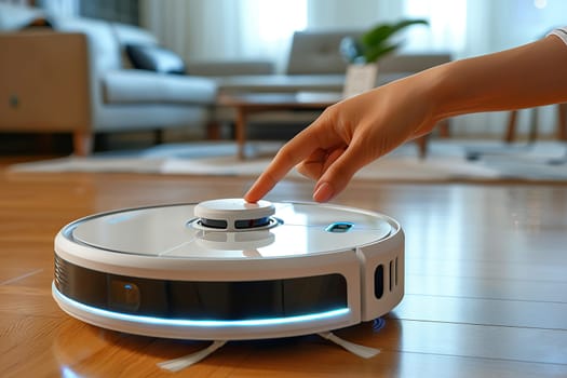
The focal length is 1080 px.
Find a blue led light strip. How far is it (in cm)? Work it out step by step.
Location: (200, 322)
Opposite edges: (53, 292), (347, 313)
Apparent size = √((347 - 53)² + (313 - 292)²) = 295 px
Actual size ≈ 28.7 cm
Depth = focal length · actual size / apparent size = 1080 · 28.7 / 295 = 105.1 cm
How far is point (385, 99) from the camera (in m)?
1.08
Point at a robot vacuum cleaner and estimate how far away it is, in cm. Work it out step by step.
Location: (230, 270)
Opposite edges: (55, 273), (402, 267)
Apparent size = √((402 - 55)² + (273 - 267)²) = 347 px
Actual size ≈ 34.3 cm
Depth = focal length · actual size / apparent size = 1080 · 34.3 / 347 = 106.8 cm
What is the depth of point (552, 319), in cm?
112.9
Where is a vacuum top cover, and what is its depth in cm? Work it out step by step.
Location: (231, 231)
Opposite edges: (66, 231), (390, 228)
Apparent size = √((390 - 66)² + (231 - 228)²) = 324 px
Actual size ≈ 33.8 cm
Depth = focal length · actual size / apparent size = 1080 · 33.8 / 324 = 112.7 cm
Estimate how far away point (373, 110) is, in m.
1.09
